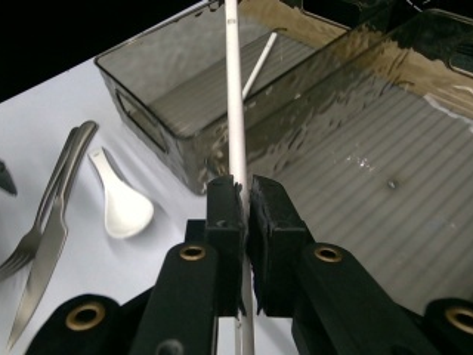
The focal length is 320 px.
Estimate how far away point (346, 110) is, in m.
0.304
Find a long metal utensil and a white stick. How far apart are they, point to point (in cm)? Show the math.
Long metal utensil: at (56, 231), depth ≈ 28.6 cm
White stick: at (274, 34), depth ≈ 42.3 cm
Difference in the image plane ≈ 32.4 cm
Depth difference = 42.3 - 28.6 = 13.7 cm
Distance = sqrt(difference in the image plane^2 + depth difference^2) = sqrt(32.4^2 + 13.7^2) = 35.2 cm
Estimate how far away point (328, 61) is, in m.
0.284
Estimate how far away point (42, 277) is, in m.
0.262
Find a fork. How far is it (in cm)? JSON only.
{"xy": [24, 253], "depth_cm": 27.7}
